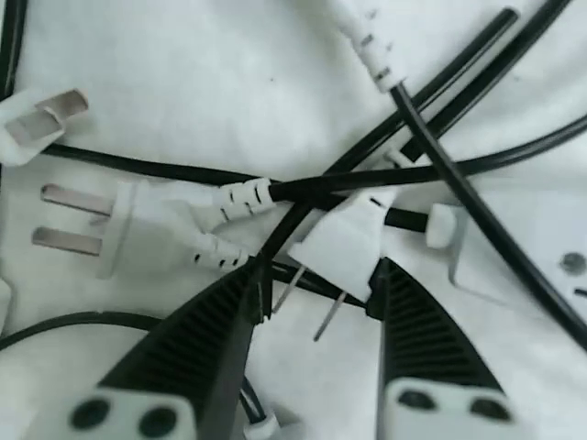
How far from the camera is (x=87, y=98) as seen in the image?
4.86 inches

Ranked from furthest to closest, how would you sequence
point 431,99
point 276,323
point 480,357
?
point 276,323, point 431,99, point 480,357

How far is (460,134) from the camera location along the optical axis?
4.22 inches

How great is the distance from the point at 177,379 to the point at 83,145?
0.081 meters

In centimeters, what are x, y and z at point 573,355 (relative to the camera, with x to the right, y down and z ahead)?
(8.2, 4.1, 11.9)

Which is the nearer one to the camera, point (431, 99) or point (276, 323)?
point (431, 99)

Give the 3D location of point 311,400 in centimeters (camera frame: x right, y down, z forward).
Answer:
(0.8, 6.2, 14.0)

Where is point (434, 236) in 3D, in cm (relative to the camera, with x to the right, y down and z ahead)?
(3.7, 0.6, 10.6)

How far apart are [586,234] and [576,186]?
0.80 inches

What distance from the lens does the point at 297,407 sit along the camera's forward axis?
0.465 ft

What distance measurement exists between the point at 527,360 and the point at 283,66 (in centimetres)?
10.9

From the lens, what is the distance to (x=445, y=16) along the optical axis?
101 millimetres

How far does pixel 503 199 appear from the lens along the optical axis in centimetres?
9.6

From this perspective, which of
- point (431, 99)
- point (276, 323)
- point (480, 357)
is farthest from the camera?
point (276, 323)

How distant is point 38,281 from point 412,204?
129 millimetres

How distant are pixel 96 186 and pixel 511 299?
0.122 meters

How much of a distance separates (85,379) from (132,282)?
1.90 inches

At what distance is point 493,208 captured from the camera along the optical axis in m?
0.097

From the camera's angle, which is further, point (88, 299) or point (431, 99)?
point (88, 299)

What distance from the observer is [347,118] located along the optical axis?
0.365 feet

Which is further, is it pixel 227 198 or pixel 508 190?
pixel 227 198

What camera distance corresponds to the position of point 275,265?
0.129 m

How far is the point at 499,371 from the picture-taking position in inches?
4.91
